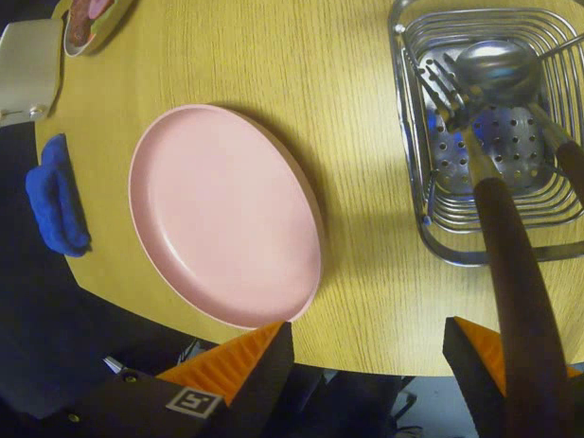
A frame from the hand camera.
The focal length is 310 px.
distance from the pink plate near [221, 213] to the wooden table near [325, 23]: 203 mm
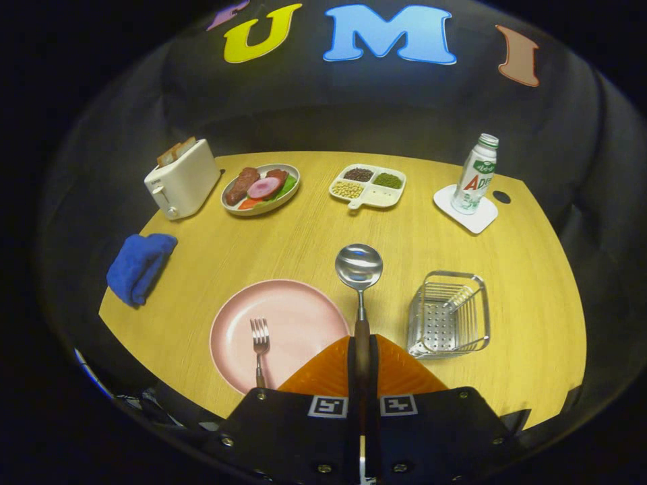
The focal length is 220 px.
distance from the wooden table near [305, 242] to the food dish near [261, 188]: 225 mm
